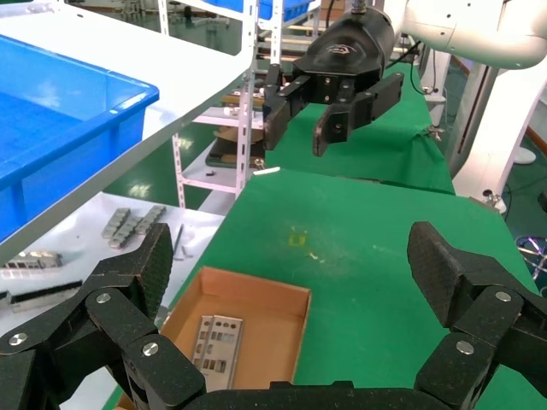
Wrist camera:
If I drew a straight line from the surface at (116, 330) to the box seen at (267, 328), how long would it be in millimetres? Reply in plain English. The direct distance between the surface at (116, 330) and the box seen at (267, 328) works out to 494 mm.
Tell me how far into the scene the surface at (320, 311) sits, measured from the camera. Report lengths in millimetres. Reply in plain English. The camera is separated from the surface at (320, 311) by 593 mm.
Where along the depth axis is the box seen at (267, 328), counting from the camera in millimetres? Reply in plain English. Measured from the camera, the box seen at (267, 328) is 561 mm away.
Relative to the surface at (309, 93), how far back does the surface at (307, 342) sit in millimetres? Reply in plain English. The distance from the camera to the surface at (307, 342) exceeds that to the surface at (309, 93) by 205 mm.
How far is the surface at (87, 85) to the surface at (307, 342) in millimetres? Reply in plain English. The actual distance between the surface at (87, 85) and the surface at (307, 342) is close to 450 mm.
